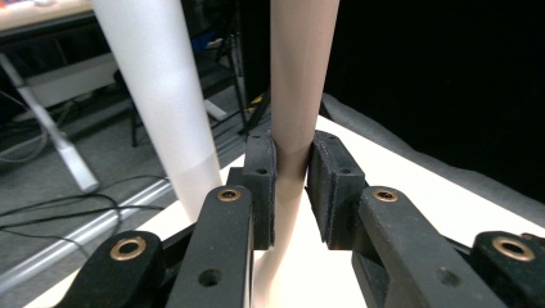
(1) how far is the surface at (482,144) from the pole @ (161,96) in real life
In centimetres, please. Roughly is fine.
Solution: 137 cm.
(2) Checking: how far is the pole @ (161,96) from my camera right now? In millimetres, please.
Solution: 77 mm.
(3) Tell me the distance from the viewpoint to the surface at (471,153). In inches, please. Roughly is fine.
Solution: 47 in.
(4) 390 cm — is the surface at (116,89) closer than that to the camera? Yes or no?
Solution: Yes.
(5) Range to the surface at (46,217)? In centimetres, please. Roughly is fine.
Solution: 118 cm.
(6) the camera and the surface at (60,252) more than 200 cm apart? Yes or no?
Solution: No.
